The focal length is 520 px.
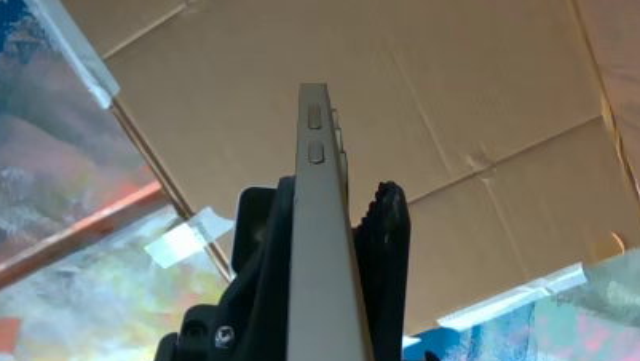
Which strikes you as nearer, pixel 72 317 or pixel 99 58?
pixel 99 58

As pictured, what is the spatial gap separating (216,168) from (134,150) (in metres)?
0.12

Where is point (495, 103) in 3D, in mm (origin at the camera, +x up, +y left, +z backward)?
(103, -235, -708)

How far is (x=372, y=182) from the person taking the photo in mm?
752

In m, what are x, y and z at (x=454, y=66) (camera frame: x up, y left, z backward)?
(0.148, -0.175, -0.693)

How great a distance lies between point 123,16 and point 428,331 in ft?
2.15

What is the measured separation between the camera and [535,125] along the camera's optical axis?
0.71m

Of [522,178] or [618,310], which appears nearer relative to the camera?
[522,178]

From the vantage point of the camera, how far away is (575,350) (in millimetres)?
838

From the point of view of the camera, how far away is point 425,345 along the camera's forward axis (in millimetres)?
855

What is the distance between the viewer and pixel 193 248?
791mm

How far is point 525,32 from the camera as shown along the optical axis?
0.68 m

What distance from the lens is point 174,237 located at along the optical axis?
787 millimetres

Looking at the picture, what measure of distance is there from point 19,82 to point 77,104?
0.08m

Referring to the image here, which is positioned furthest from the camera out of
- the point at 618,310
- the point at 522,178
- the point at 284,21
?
the point at 618,310

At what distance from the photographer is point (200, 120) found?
0.73 meters

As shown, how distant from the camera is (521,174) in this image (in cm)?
74.0

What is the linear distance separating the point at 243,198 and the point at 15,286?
31.83 inches

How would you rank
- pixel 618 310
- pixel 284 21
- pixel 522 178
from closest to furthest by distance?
pixel 284 21, pixel 522 178, pixel 618 310

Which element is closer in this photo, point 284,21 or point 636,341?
point 284,21

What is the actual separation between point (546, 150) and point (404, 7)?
279 millimetres

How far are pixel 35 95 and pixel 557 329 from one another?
87.1 centimetres

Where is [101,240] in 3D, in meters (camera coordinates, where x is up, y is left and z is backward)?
(-0.095, 0.344, -0.803)
